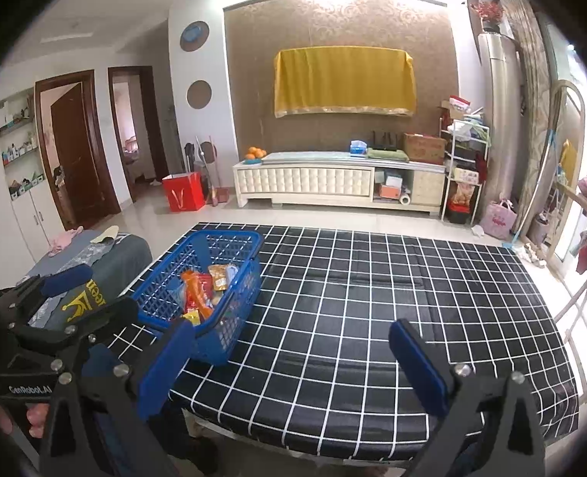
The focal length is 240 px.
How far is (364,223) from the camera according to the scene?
1644 millimetres

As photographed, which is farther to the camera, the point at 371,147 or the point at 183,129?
the point at 183,129

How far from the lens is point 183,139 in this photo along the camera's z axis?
7.119 feet

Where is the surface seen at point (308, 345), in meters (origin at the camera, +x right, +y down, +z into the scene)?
(0.027, 0.183, 0.374)

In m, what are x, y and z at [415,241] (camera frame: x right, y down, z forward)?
(0.358, 0.006, 0.627)

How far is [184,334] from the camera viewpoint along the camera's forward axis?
0.319 feet

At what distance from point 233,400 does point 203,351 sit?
90 mm

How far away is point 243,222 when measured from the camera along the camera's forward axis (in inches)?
71.47

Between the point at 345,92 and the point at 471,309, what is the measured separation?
1.816 meters

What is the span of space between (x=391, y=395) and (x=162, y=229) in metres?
2.090

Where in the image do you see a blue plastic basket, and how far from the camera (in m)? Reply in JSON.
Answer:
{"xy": [229, 240], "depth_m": 0.491}

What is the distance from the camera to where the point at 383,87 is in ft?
4.947

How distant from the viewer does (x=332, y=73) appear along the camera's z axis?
154.6 cm

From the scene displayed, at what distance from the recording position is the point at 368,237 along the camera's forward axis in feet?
2.183

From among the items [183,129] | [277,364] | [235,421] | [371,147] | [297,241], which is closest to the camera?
[235,421]

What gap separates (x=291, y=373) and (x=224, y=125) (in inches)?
89.23

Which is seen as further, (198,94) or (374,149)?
(198,94)

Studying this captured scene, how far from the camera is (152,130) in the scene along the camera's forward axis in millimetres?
3015
